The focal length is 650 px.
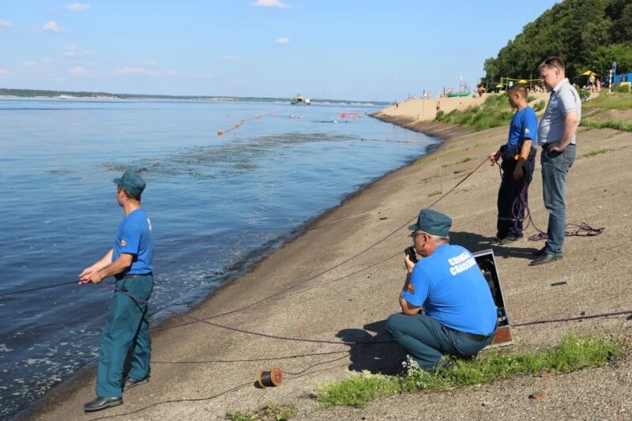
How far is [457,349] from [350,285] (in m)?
3.68

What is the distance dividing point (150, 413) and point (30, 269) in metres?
7.48

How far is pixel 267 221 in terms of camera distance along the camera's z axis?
674 inches

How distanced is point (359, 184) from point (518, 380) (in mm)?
19385

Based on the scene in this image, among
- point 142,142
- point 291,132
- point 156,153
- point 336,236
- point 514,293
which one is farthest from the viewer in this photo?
point 291,132

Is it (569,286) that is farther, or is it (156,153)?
(156,153)

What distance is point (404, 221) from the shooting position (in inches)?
502

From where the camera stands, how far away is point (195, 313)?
30.5ft

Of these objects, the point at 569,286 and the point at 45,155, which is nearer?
the point at 569,286

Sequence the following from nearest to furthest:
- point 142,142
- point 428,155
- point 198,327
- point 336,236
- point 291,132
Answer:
point 198,327 < point 336,236 < point 428,155 < point 142,142 < point 291,132

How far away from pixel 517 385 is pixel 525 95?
15.0ft

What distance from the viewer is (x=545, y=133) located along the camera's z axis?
7.33 m

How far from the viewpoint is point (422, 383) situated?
5.03m

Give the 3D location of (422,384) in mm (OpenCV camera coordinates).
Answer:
(816, 1334, 5027)

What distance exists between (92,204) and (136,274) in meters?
14.7

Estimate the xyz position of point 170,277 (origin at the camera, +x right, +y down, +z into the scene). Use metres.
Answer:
(-2.55, 1.18, 11.46)

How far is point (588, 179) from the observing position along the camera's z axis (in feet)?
38.5

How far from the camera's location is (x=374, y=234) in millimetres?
12172

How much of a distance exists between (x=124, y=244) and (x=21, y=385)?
263 cm

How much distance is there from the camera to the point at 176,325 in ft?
28.9

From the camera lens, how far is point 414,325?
16.7 feet

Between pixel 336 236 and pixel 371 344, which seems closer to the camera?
pixel 371 344

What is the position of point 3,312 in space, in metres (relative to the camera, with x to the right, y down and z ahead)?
(-4.63, 1.51, 9.70)
